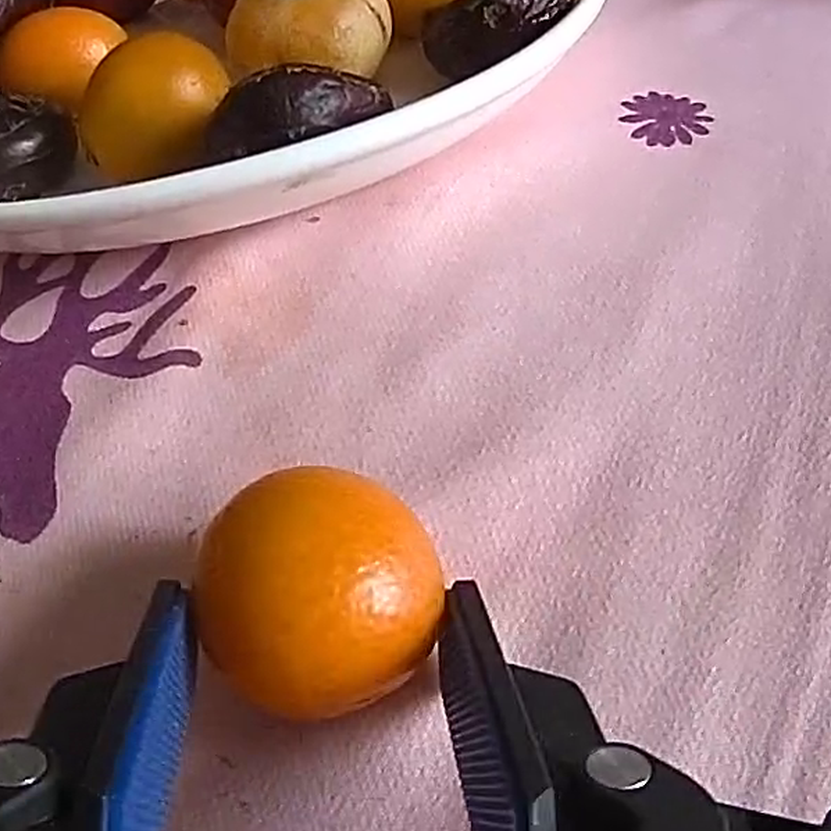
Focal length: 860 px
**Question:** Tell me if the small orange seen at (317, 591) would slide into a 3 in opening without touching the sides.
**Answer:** Yes

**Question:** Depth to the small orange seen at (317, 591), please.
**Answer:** 4.2 in

